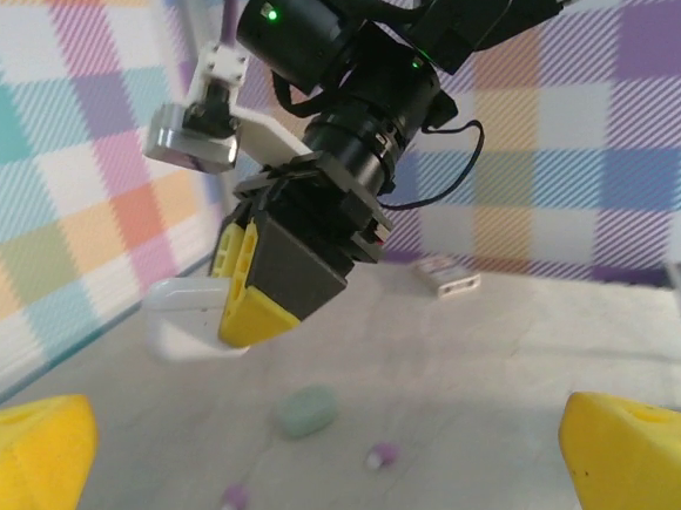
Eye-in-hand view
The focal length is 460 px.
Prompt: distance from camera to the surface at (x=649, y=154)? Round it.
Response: Close to 62 cm.

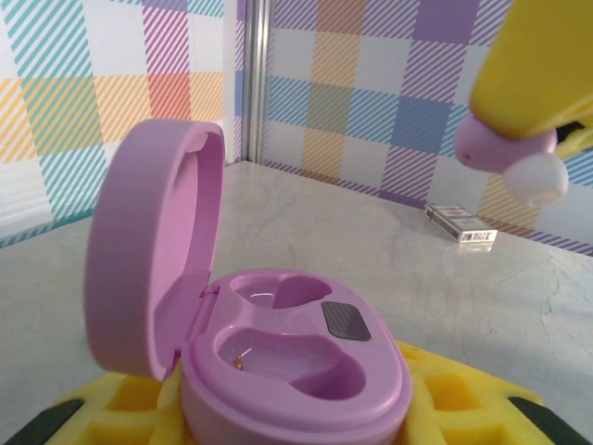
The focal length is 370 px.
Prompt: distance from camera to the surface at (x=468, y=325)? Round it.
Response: Close to 35 cm.

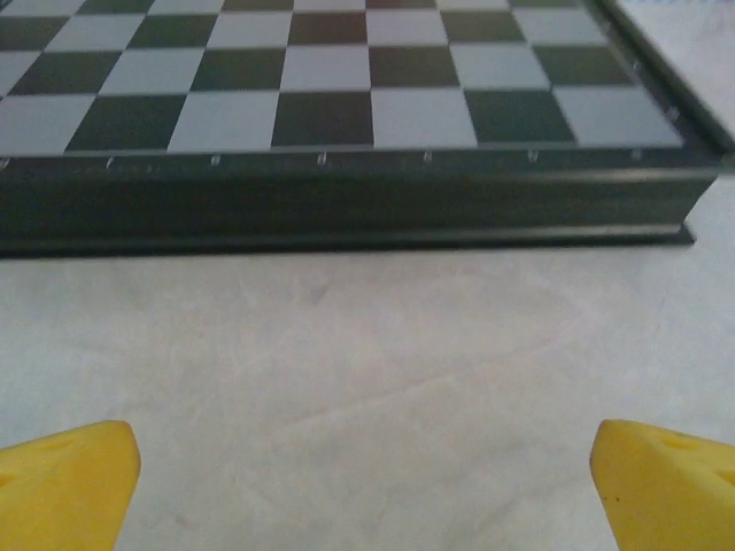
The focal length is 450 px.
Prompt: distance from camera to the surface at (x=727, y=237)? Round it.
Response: Close to 20 cm.

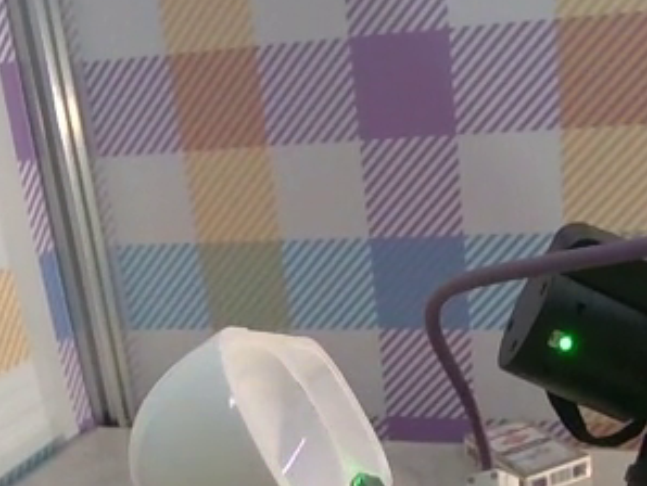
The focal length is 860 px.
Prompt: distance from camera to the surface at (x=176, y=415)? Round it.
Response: Close to 7 cm.

